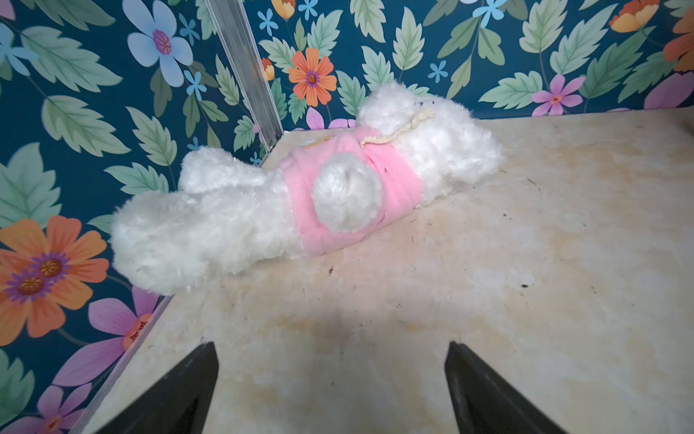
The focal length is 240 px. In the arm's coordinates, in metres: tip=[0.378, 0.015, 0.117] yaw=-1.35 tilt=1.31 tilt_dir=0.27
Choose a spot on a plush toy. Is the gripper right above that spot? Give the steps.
Plush toy: at (244, 214)
Where the gripper would land: (362, 417)
Error right in the picture ~ -0.069 m
Error up in the picture ~ 0.098 m
Picture right, in the arm's axes = (cos(yaw), sin(yaw)) = (cos(-1.35), sin(-1.35)) = (0.219, -0.976)
Picture up, in the arm's axes = (-sin(yaw), cos(yaw)) = (0.976, 0.219)
Move = error right * picture right + error up * picture up = -0.069 * (0.219, -0.976) + 0.098 * (0.976, 0.219) = (0.081, 0.089) m
Goal = tip + move = (0.378, 0.015) + (0.081, 0.089) = (0.459, 0.104) m
Length of the move = sqrt(0.081**2 + 0.089**2) = 0.120 m
Lined up (within 0.02 m)? 0.120 >= 0.02, so no
